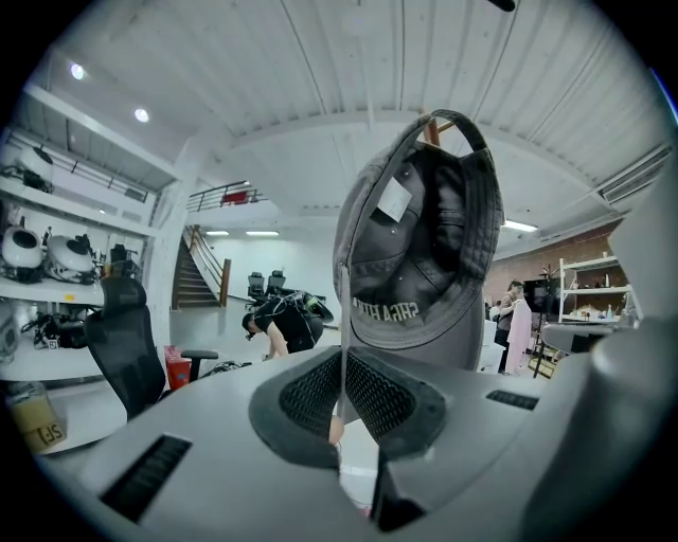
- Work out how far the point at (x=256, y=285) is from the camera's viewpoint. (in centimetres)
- Around 419.6 centimetres
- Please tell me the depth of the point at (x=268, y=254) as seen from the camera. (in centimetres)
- Around 455.3 centimetres
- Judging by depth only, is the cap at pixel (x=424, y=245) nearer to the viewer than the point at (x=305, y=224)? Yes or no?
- Yes
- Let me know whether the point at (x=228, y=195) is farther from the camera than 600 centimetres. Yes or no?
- No
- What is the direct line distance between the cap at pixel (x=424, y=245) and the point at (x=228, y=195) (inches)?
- Around 230.0 inches
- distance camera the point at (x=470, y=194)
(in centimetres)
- Around 12.8 centimetres
